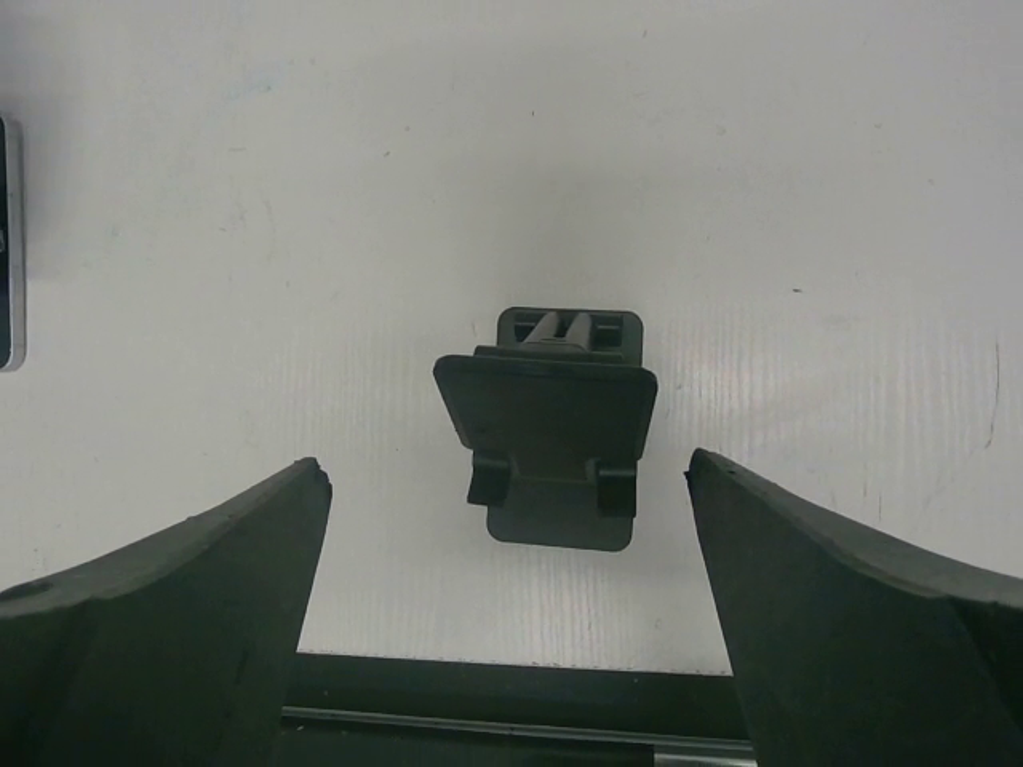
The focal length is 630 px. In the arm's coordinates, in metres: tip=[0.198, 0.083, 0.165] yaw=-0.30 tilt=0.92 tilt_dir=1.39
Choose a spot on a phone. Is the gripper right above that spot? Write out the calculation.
Phone: pixel (11, 232)
Spot straight below the gripper: (542, 446)
Offset right in the picture ≈ -0.308 m
Offset up in the picture ≈ 0.114 m
Picture right, in the arm's axes = (cos(yaw), sin(yaw)) = (cos(-0.30), sin(-0.30)) = (0.955, -0.296)
Picture up, in the arm's axes = (-sin(yaw), cos(yaw)) = (0.296, 0.955)
Move = offset right × picture right + offset up × picture up = -0.308 × (0.955, -0.296) + 0.114 × (0.296, 0.955) = (-0.260, 0.200) m
New position = tip + move = (0.198, 0.083) + (-0.260, 0.200) = (-0.062, 0.283) m
Length of the move = √((-0.260)² + 0.200²) = 0.328 m
Lined up (within 0.02 m)? 0.328 ≥ 0.02, so no
